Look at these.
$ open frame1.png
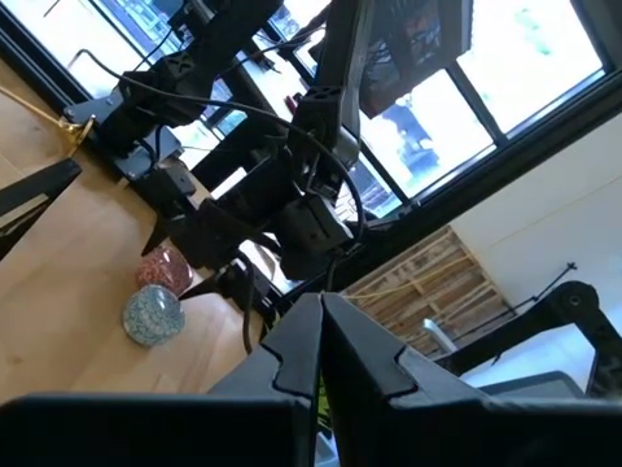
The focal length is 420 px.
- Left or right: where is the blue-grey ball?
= left
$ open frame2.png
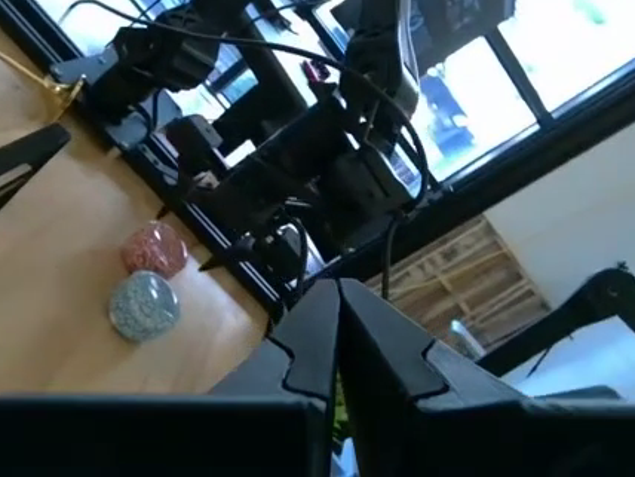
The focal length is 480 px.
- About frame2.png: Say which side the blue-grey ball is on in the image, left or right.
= left
